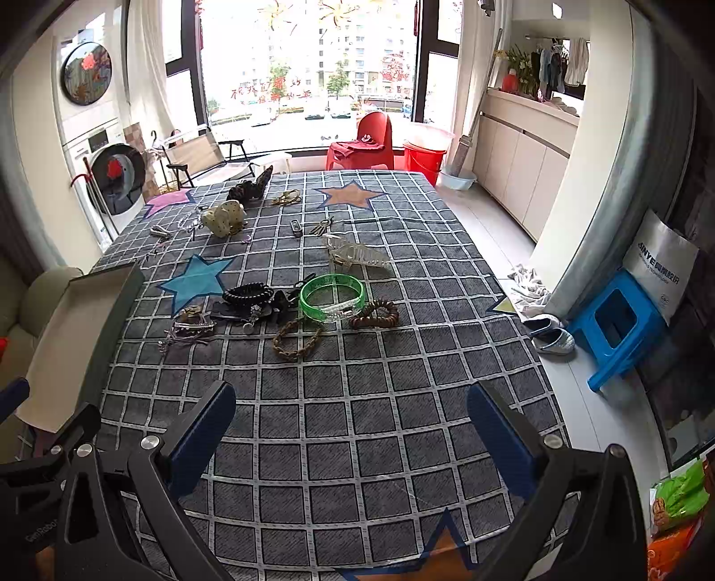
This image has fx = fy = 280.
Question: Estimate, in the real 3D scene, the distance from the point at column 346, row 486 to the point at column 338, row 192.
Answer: 51.9 centimetres

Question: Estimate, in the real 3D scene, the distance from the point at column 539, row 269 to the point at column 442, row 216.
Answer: 105.0 centimetres

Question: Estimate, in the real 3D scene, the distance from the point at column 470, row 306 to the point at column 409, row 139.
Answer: 187.3 centimetres

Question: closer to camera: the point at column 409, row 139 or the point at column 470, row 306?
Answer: the point at column 470, row 306

